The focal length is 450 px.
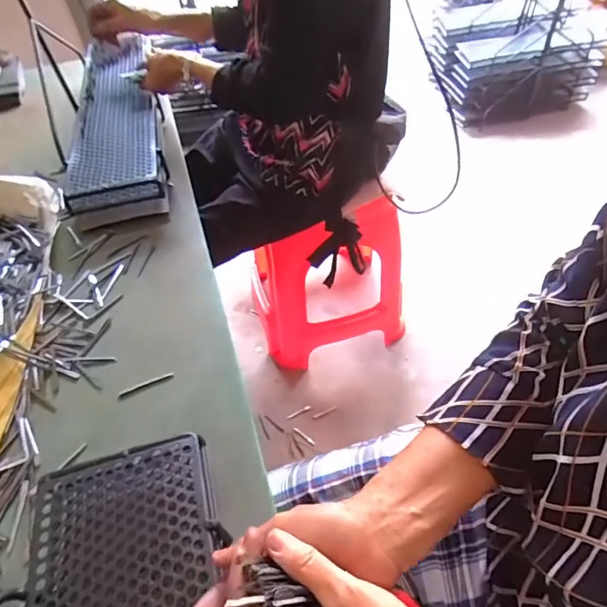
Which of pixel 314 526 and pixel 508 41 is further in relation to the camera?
pixel 508 41

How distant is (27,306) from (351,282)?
3.264ft

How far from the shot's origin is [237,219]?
35.34 inches

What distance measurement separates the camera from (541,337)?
338mm

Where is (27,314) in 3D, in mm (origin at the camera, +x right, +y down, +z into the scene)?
(-363, 15, 592)

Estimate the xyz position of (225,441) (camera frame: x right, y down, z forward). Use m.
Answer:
(-0.087, 0.154, 0.504)

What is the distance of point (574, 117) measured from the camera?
2051 mm

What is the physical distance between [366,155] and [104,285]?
57.8 cm

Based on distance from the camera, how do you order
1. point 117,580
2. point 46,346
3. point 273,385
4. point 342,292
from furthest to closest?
point 342,292 > point 273,385 > point 46,346 > point 117,580

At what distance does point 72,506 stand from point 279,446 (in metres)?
0.777

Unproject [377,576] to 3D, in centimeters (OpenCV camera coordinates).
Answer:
(4.7, 17.2, 28.4)

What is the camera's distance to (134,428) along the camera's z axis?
0.516 meters

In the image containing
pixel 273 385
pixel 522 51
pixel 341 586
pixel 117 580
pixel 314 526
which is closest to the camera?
pixel 341 586

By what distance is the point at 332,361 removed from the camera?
1.291 meters

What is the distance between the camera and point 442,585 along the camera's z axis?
42.9 centimetres

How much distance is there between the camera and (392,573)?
28.5 cm

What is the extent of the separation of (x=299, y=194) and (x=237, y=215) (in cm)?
13.4

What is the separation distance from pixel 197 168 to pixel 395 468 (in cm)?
87.9

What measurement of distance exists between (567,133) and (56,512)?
233.0 cm

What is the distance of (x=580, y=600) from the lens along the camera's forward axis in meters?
0.256

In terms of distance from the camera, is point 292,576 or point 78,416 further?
point 78,416

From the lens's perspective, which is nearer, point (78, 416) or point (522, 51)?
point (78, 416)

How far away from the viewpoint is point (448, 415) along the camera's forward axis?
34.1cm
